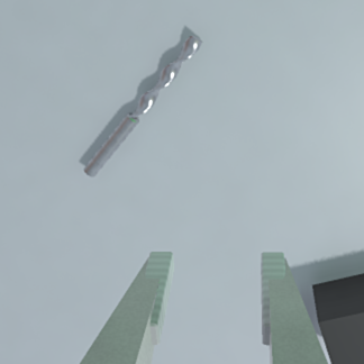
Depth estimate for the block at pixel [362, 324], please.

26.4 cm

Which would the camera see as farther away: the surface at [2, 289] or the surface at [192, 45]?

the surface at [2, 289]

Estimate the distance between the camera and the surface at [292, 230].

27.3 cm

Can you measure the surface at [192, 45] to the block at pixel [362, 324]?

16.1 cm

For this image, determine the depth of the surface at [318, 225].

26.9 cm

